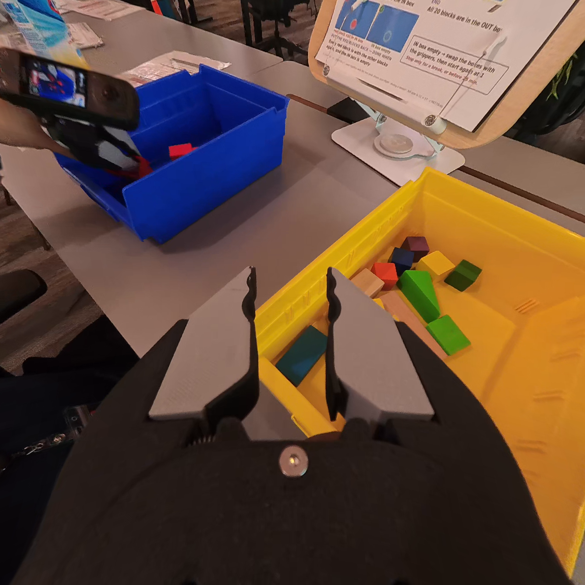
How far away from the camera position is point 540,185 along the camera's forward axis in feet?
1.41

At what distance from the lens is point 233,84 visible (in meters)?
0.42

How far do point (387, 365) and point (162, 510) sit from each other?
0.06 meters

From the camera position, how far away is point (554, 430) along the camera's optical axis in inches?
6.81

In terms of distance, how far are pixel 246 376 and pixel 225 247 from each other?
0.31m

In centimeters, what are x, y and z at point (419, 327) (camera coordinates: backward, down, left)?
(-27.2, 3.8, -14.0)

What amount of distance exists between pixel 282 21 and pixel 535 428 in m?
3.42

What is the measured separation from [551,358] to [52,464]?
1.603 ft

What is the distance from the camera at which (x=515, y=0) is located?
0.25 m

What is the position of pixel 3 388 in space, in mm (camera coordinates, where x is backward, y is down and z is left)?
(-283, 110, 333)

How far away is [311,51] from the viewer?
0.41 metres

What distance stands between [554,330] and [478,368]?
0.08 metres

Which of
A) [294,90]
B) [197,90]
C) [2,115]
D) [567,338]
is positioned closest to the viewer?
[567,338]

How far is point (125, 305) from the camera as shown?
0.31 m

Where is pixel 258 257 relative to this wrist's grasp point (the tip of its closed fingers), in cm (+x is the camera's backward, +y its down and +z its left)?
(-19.5, -3.6, 4.8)

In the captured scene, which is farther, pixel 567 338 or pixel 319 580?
pixel 567 338

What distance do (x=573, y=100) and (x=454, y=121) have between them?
1.46m

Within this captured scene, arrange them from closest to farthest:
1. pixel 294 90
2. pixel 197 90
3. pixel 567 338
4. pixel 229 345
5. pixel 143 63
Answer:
pixel 229 345 → pixel 567 338 → pixel 197 90 → pixel 294 90 → pixel 143 63

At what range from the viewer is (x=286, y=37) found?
303.0 cm

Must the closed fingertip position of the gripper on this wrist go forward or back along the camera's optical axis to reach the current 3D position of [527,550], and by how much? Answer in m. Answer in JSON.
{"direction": "back", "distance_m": 0.111}

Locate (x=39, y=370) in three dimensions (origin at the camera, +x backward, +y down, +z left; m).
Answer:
(-0.397, 0.126, 0.409)

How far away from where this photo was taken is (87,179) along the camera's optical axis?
34.6 cm

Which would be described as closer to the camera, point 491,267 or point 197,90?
point 491,267

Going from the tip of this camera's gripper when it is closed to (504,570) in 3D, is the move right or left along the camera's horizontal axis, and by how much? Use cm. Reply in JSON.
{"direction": "right", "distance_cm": 3.3}

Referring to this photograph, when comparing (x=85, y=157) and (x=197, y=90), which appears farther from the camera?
(x=197, y=90)

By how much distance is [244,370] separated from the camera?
0.07 meters

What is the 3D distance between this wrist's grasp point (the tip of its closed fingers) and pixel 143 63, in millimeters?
951
